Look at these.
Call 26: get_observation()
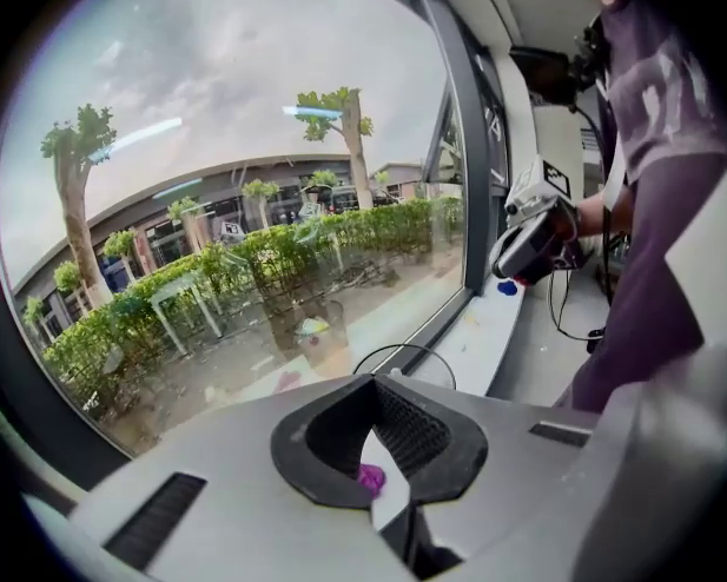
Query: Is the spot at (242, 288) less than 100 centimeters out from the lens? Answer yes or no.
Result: yes
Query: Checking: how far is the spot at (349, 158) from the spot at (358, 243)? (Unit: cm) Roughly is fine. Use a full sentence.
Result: The real-world distance between the spot at (349, 158) and the spot at (358, 243) is approximately 26 centimeters.
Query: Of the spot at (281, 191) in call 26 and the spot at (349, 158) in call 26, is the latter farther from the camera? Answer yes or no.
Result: yes
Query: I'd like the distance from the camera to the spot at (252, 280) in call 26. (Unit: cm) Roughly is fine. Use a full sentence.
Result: The estimated depth of the spot at (252, 280) in call 26 from the camera is 42 centimeters.
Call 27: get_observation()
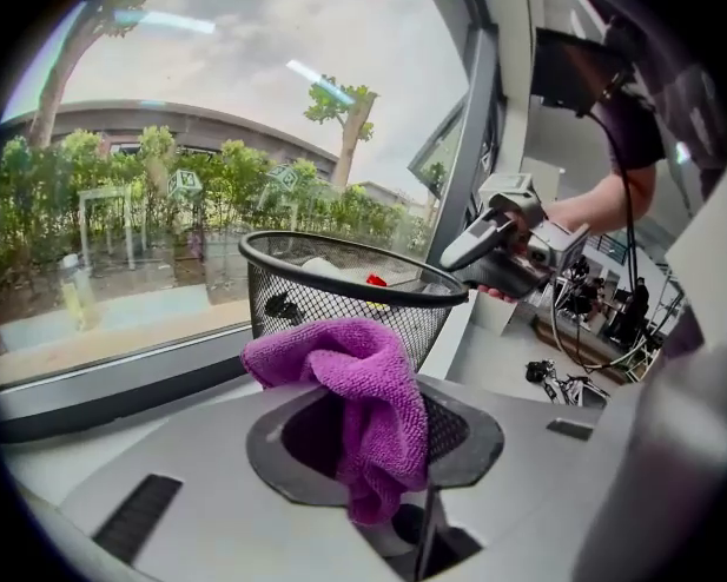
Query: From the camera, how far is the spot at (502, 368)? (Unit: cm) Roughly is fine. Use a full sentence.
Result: The estimated depth of the spot at (502, 368) from the camera is 96 centimeters.
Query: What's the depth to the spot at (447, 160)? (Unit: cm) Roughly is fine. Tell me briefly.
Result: The spot at (447, 160) sits 74 centimeters from the camera.
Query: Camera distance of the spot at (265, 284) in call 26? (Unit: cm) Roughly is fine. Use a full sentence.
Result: From where the picture was taken, the spot at (265, 284) in call 26 is about 44 centimeters away.
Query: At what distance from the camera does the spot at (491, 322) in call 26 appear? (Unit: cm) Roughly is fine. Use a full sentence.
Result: Relative to the camera, the spot at (491, 322) in call 26 sits at a depth of 72 centimeters.
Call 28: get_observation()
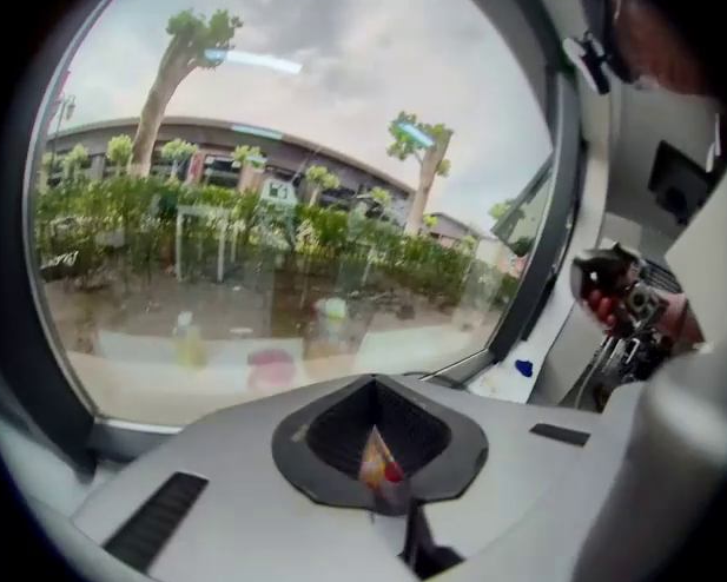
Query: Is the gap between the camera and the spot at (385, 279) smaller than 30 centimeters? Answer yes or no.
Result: no
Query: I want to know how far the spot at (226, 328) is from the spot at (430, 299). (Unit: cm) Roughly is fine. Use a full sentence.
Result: The Euclidean distance from the spot at (226, 328) to the spot at (430, 299) measures 60 centimeters.
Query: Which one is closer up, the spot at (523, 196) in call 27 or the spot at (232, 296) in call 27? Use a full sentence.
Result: Comparing how far the spot at (523, 196) in call 27 and the spot at (232, 296) in call 27 are from the camera, the nearer is the spot at (523, 196) in call 27.
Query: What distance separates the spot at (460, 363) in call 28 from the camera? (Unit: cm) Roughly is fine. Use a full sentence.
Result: The camera sees the spot at (460, 363) in call 28 at a depth of 67 centimeters.
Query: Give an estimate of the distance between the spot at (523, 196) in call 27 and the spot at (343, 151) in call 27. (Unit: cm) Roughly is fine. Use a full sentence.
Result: The direct distance between the spot at (523, 196) in call 27 and the spot at (343, 151) in call 27 works out to 46 centimeters.
